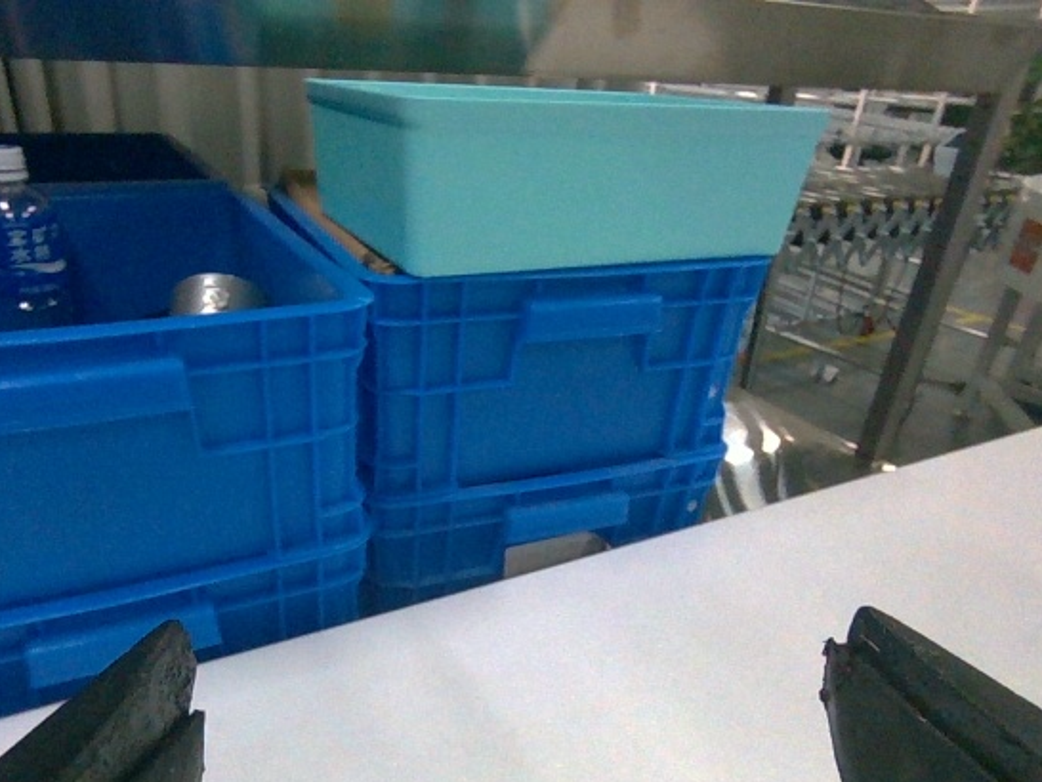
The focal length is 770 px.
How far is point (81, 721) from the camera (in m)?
0.080
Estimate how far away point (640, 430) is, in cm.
60.5
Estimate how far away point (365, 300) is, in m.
0.430
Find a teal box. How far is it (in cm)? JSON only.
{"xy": [458, 180], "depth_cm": 44.6}
